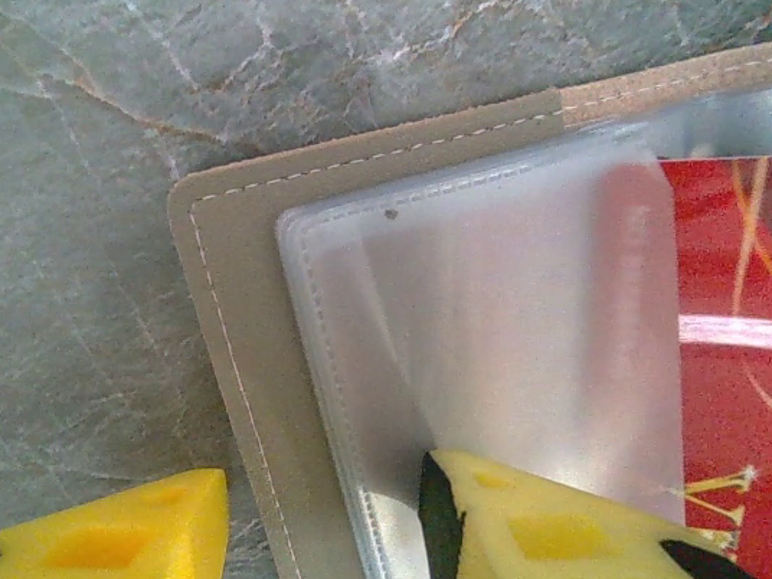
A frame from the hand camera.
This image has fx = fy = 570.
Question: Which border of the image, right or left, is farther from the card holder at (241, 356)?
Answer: right

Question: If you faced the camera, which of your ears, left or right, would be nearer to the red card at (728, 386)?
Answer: left

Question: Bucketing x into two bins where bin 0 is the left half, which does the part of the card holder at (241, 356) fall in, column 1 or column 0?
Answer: column 0

